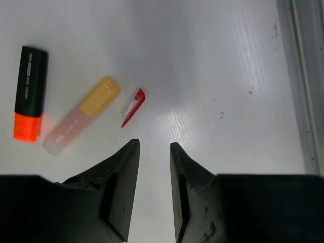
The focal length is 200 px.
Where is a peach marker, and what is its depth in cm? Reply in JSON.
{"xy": [81, 115], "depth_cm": 21.9}
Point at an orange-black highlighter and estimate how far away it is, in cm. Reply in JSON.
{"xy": [29, 93], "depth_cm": 20.9}
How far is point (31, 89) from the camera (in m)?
0.209
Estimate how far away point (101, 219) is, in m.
0.063
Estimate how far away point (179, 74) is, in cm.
21.9
